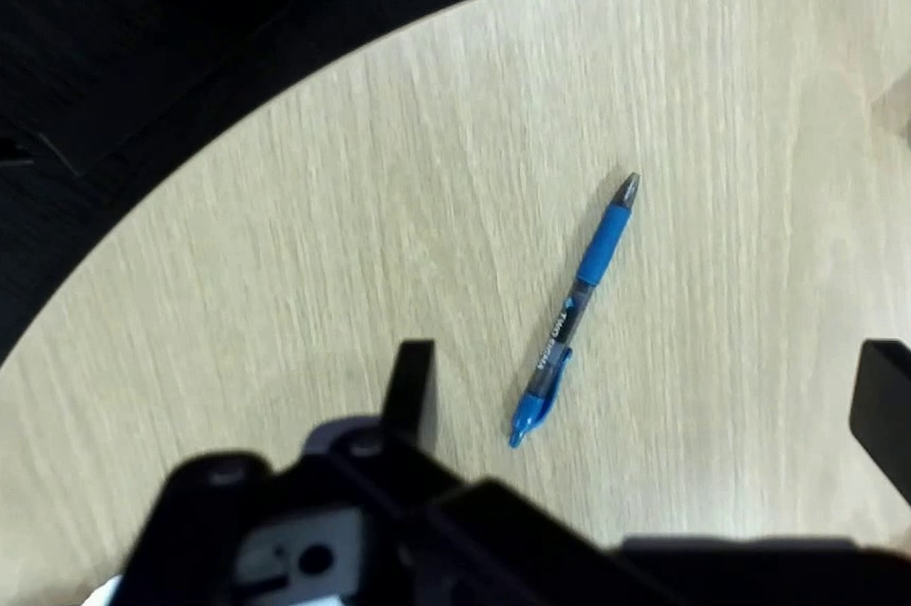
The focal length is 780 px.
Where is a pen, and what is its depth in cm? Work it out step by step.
Pixel: (571, 314)
Edge pixels: (516, 447), (634, 173)
Apparent span = √((634 - 516)² + (447 - 173)²) = 298 px
Actual span ≈ 13.8 cm
Depth = focal length · actual span / apparent span = 780 · 13.8 / 298 = 36.1 cm
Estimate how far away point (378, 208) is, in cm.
34.5
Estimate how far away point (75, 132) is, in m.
0.98
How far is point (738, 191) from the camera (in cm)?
36.2
